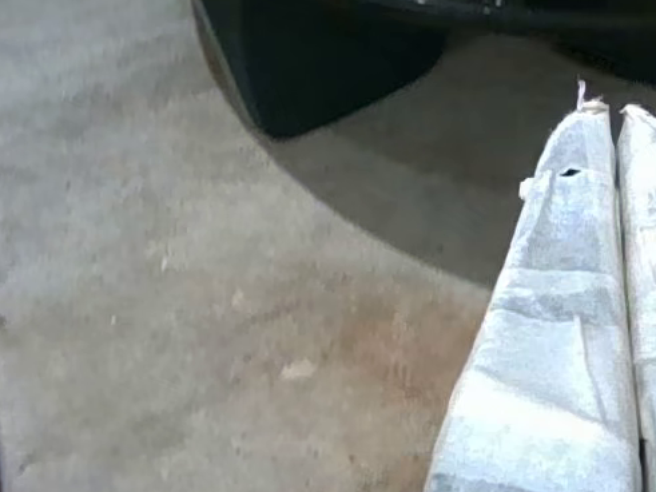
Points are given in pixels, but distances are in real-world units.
d(pixel (413,123), pixel (354,64)) - 10.1 cm.
farther from camera (pixel (617,15) vs pixel (413,123)) - Pixel (413,123).
distance from pixel (643,60) to pixel (130,246) - 57.9 cm.
camera range to pixel (130,246) - 88.2 cm.
distance camera to pixel (643,60) - 93.4 cm.
3D distance between pixel (174,276) and pixel (531,70) - 46.0 cm.
pixel (531,70) depth estimate - 99.2 cm.
